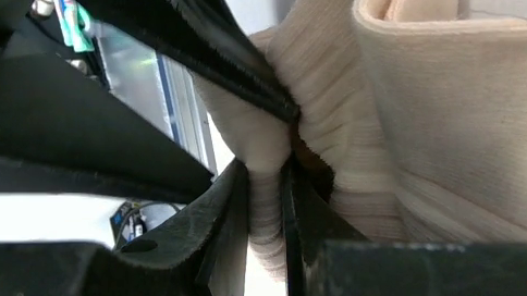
In the left-right direction, how far is the cream sock at (470, 126) from the fingers?
A. 4cm to the right
B. 4cm to the left
Answer:
A.
